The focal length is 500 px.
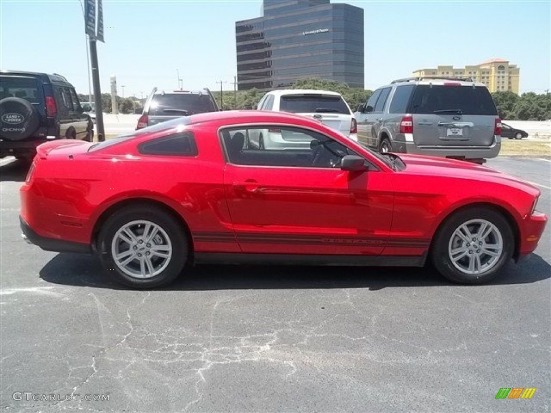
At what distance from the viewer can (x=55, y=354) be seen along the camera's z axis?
3.23m

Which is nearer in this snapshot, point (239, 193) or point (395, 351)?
point (395, 351)

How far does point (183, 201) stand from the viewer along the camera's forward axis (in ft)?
13.8

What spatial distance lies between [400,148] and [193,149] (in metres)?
5.97

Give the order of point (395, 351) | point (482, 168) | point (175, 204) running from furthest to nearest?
point (482, 168) → point (175, 204) → point (395, 351)

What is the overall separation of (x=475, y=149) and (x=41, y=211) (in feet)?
25.5

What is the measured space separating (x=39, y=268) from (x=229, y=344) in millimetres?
2509

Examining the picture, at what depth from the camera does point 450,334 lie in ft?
11.7

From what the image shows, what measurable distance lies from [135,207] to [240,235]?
0.91 m

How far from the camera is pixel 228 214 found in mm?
4266

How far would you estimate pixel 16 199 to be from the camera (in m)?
8.16

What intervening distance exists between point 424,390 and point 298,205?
1.87 meters

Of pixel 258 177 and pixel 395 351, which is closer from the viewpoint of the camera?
pixel 395 351

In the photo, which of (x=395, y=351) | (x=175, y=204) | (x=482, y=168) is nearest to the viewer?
(x=395, y=351)

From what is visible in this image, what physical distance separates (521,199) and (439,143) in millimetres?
5014

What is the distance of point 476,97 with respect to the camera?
9367mm

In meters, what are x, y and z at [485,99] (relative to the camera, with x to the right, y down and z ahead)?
(3.91, -1.99, 9.38)

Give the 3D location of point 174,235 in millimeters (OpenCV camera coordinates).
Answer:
(-855, 248, 4262)

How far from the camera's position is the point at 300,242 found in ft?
14.2

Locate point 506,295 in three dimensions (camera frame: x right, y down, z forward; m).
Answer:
(1.98, 0.76, 4.31)

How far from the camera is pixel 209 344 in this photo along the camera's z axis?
11.0ft

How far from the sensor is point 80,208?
13.9 feet
